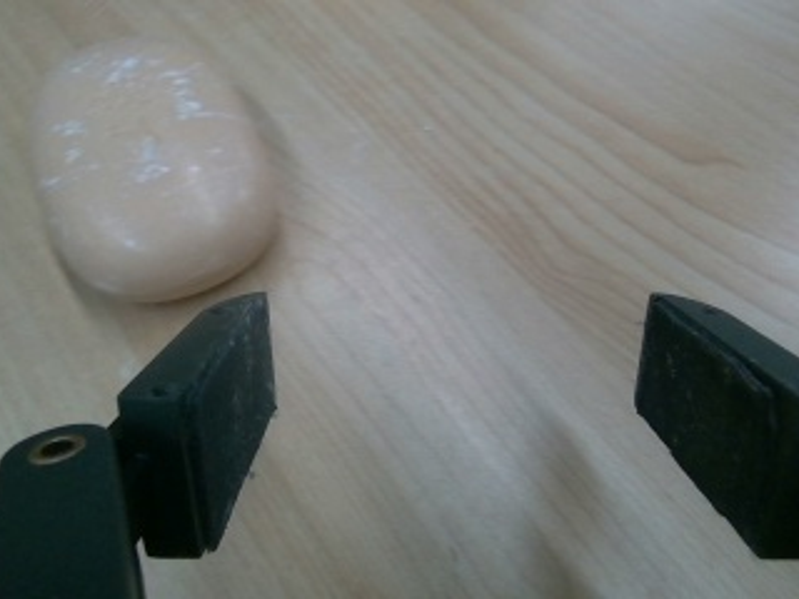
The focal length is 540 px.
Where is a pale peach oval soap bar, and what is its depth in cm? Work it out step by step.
Pixel: (151, 168)
Endpoints: (40, 194), (257, 144)
Apparent size = sqrt((257 - 40)**2 + (194 - 144)**2) = 223 px
Real size ~ 5.3 cm
Depth = focal length * real size / apparent size = 540 * 5.3 / 223 = 12.8 cm
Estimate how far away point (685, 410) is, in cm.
8.4
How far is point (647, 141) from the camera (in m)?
0.172
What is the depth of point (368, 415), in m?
0.127
